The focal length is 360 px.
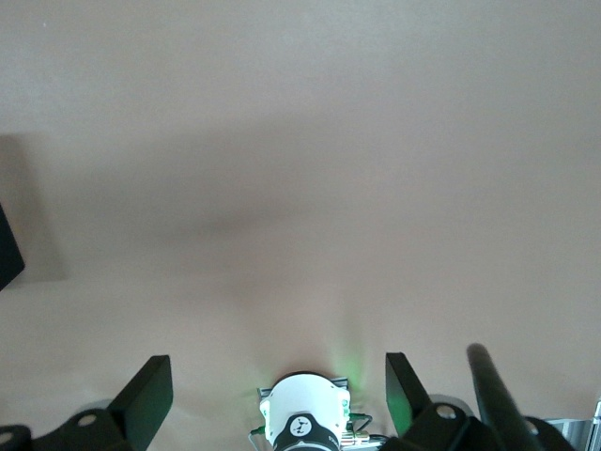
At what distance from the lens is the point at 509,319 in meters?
0.686

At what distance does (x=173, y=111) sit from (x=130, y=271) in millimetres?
287

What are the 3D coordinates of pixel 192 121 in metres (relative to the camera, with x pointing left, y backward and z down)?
(0.162, -0.531, -0.154)

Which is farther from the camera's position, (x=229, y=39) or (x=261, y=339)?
(x=261, y=339)

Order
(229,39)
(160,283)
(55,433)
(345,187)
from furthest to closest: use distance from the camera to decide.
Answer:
(160,283) → (345,187) → (229,39) → (55,433)

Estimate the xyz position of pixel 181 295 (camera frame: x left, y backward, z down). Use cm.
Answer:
(21.6, -64.8, 12.2)

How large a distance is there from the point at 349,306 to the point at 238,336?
0.712 feet

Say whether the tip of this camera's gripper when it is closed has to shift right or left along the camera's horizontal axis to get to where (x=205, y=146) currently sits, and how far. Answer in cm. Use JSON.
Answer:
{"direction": "left", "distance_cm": 13.6}

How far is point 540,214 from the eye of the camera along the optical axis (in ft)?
1.973

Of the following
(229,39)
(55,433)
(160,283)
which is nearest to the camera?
(55,433)

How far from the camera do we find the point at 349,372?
0.730 m

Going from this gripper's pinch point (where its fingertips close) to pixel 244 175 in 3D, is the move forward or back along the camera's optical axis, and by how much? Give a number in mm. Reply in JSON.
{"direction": "forward", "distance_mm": 400}

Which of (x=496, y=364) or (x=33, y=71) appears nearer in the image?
(x=33, y=71)

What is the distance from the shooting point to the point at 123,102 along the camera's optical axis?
0.518 meters

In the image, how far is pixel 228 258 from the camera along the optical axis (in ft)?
2.039

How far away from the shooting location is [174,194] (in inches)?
22.57

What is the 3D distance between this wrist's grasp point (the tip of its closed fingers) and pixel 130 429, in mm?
66

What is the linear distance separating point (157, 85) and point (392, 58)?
13.10 inches

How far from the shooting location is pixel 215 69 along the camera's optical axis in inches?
19.83

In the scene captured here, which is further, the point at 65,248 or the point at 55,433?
the point at 65,248

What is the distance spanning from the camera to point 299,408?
2.218ft

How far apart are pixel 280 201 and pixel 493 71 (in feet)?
1.190

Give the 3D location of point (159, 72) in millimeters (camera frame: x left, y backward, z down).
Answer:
(200, -503, -215)

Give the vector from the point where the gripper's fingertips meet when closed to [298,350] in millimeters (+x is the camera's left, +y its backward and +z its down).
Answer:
(-2, -541, 181)

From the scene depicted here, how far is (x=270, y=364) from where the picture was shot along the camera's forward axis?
716mm

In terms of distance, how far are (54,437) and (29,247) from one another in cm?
63.4

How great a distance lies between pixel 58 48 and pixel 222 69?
220 mm
